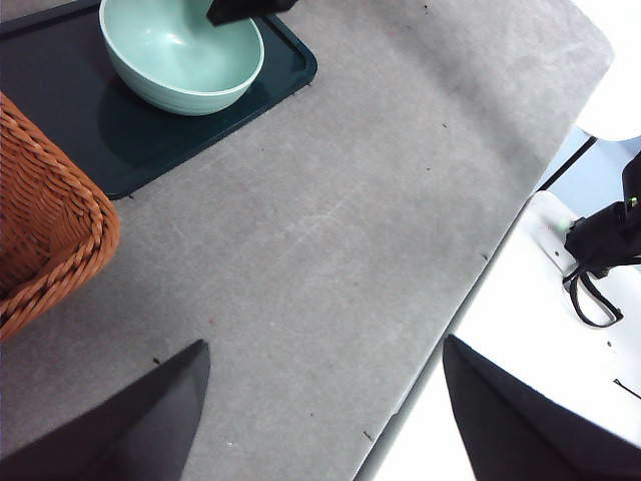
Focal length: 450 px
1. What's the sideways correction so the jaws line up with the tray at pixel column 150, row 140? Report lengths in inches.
left: 5.5
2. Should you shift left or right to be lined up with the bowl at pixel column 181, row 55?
left
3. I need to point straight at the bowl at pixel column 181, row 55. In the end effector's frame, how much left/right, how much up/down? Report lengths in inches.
left: 5.1, up: 3.3
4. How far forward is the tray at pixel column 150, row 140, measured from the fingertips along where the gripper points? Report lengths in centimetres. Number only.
25.8
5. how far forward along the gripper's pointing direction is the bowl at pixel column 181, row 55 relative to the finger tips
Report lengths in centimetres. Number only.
32.9
